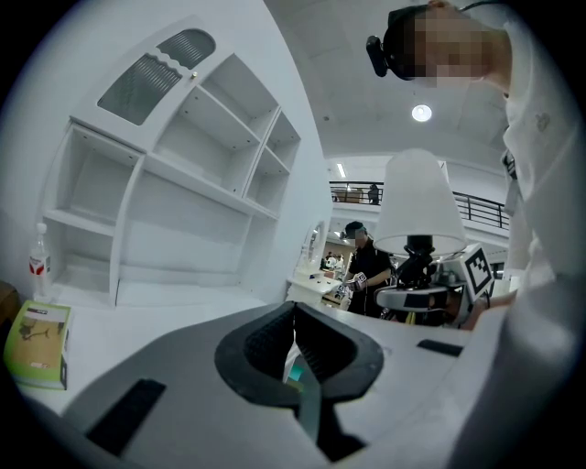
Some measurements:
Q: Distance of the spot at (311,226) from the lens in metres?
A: 1.89
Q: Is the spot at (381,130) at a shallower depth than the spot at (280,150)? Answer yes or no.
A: no
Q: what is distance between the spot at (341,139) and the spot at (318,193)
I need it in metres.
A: 4.39
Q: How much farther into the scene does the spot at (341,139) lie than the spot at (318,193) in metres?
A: 2.68
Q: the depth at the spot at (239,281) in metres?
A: 0.91
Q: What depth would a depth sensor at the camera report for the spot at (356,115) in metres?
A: 3.80
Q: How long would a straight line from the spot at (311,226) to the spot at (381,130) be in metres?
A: 5.02
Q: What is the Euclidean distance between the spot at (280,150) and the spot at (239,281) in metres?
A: 1.03
